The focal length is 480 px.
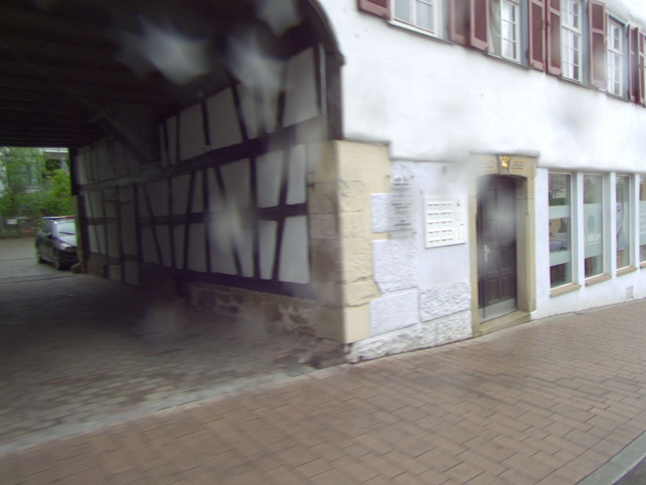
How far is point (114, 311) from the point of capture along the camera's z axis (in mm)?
8492

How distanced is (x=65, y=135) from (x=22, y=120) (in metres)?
2.06

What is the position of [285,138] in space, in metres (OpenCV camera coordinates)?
(-0.46, -1.25, 6.04)

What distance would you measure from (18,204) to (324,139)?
111 ft

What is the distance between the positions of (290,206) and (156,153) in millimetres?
4590

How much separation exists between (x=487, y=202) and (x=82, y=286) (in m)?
9.36

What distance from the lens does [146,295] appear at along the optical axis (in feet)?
32.2

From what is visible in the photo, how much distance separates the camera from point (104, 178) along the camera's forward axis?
497 inches

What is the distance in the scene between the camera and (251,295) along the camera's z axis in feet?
22.8

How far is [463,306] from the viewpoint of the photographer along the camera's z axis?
632cm

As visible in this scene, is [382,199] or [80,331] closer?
[382,199]

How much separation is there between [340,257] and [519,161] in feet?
12.3

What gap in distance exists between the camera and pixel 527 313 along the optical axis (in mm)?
7325

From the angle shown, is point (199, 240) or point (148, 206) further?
point (148, 206)

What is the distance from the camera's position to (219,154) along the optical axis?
7.54 m

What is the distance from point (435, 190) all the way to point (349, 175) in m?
1.43

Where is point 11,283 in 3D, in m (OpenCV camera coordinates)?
(-7.84, 0.99, 12.90)

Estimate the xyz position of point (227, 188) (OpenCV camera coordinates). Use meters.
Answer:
(-1.42, -0.78, 7.35)

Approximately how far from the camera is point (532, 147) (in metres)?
7.23

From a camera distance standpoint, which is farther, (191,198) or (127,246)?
(127,246)

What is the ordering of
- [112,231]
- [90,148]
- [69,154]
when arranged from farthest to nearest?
[69,154] → [90,148] → [112,231]

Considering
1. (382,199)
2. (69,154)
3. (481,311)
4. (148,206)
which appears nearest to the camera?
(382,199)

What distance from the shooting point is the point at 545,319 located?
7.33 metres
